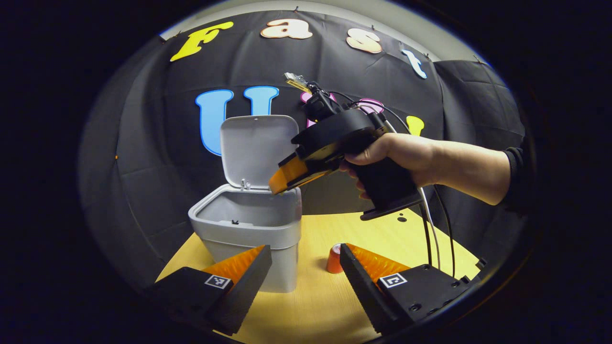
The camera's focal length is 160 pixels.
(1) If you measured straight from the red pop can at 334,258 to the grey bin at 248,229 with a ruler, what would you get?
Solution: approximately 28.3 cm
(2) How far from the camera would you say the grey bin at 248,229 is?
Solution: approximately 19.5 cm
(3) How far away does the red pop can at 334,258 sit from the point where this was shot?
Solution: approximately 35.6 cm
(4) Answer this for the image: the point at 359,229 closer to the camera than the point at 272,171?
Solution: nope
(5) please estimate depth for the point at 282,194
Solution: approximately 39.0 cm
